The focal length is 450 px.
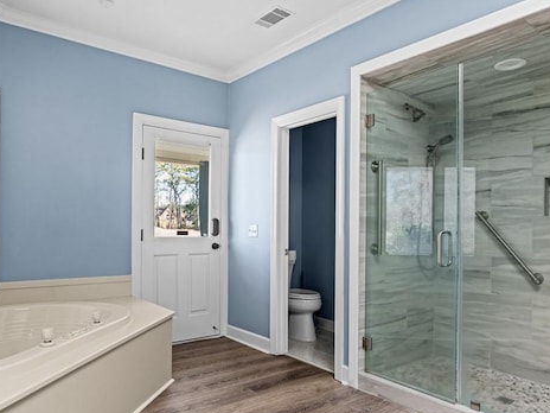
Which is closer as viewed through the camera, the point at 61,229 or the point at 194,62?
the point at 61,229

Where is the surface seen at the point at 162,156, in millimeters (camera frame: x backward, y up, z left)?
(-4115, 452, 1009)

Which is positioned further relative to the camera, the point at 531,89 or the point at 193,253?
the point at 193,253

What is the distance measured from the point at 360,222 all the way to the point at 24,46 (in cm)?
277

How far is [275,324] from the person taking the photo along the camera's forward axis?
378cm

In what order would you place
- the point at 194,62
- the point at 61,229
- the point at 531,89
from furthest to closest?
1. the point at 194,62
2. the point at 61,229
3. the point at 531,89

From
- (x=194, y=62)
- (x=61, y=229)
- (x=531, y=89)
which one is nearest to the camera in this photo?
(x=531, y=89)

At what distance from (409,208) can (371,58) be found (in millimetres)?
1040

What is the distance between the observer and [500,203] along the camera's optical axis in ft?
10.1

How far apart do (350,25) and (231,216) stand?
2.07 metres

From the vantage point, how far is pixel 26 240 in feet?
11.2

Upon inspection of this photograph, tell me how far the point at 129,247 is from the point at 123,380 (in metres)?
1.58

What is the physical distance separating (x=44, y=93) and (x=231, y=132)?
5.36 feet

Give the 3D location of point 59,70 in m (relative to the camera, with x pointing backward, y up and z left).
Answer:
(-3.58, 1.04, 1.66)

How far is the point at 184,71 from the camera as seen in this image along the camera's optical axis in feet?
13.9

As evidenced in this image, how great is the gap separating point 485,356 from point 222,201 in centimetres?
266

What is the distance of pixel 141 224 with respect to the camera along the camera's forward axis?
3944mm

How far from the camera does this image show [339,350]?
123 inches

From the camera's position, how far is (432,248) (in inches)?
113

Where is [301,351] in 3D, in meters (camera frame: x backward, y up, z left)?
(-3.84, -1.27, -0.23)

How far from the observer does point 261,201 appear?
4.02 metres

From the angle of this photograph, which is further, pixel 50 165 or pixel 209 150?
pixel 209 150

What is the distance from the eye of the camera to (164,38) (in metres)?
3.72
